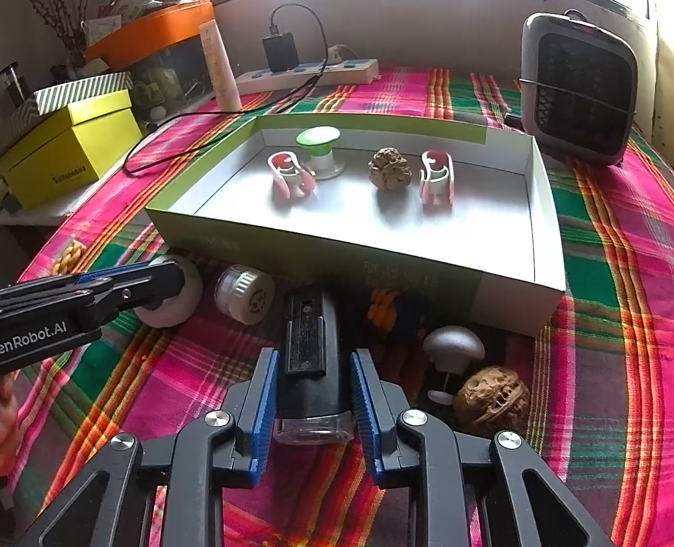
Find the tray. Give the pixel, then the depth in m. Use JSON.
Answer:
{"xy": [549, 221], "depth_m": 0.138}

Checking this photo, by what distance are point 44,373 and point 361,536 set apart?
22.8 cm

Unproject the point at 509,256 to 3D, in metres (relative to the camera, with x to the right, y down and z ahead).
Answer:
(0.098, -0.010, 0.161)

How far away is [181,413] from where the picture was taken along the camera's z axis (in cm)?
12.8

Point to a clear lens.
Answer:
[314, 430]

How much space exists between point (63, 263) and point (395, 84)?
0.456m

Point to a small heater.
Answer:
(577,87)

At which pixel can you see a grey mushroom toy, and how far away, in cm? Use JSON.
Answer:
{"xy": [452, 345], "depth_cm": 11.2}

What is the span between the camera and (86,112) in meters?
0.305

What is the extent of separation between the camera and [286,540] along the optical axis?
0.088 m

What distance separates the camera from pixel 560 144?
0.734 ft

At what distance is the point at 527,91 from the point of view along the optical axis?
0.710 ft

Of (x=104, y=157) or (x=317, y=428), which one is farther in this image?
(x=104, y=157)

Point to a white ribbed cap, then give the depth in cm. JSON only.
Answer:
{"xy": [245, 293], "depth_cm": 14.0}

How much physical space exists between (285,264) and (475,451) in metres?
0.124

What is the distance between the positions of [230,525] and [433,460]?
0.297 ft

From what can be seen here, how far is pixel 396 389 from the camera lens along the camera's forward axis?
9.4 centimetres

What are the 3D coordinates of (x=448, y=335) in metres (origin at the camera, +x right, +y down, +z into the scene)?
(0.043, 0.023, 0.115)

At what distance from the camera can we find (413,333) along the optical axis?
0.131m

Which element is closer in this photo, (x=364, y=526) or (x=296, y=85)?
(x=364, y=526)

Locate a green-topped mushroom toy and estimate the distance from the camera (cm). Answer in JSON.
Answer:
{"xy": [320, 144], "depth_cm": 21.2}

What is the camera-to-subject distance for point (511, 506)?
0.152 ft
